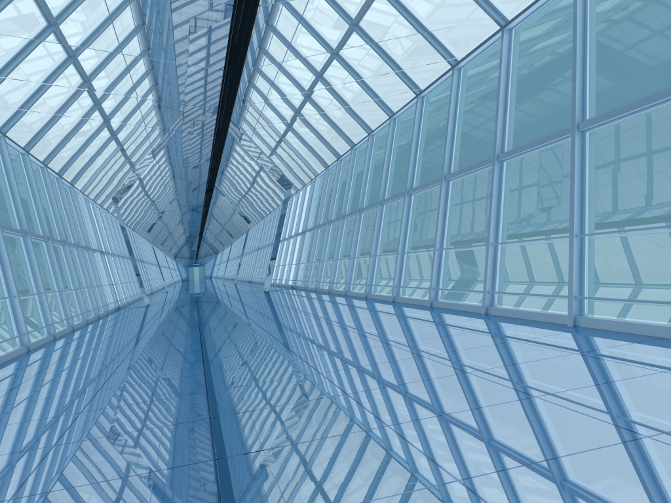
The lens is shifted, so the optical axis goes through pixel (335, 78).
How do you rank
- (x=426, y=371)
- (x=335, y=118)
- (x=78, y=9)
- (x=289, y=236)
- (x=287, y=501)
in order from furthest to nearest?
(x=289, y=236)
(x=335, y=118)
(x=78, y=9)
(x=426, y=371)
(x=287, y=501)

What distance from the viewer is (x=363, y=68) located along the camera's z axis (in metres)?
9.42

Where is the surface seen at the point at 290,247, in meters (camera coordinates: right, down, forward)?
(-1.91, 7.19, 23.56)

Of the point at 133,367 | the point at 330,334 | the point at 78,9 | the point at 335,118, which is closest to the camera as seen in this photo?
the point at 78,9

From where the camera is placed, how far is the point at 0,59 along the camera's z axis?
789cm

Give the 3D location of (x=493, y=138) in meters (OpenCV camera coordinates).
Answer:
(11.19, 4.25, 39.41)

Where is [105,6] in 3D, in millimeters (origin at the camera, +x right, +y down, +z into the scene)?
(-2482, -781, 5978)

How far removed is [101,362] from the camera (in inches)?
290

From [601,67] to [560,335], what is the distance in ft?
155

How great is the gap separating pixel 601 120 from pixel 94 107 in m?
8.16

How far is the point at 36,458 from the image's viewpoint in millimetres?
3433

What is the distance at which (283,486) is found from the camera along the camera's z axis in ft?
8.47

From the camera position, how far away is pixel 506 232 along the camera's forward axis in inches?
1408

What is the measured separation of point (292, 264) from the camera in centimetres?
2334

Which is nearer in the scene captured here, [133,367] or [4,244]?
[133,367]

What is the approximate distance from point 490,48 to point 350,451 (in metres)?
44.0

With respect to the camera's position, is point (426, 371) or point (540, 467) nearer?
point (540, 467)

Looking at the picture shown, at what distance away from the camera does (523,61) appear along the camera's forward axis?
45432 mm

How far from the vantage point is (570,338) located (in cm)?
542

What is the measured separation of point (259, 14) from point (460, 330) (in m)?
4.46

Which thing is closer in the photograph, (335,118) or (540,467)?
(540,467)

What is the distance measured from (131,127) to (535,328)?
8.14 m

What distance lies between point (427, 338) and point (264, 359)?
73.4 inches
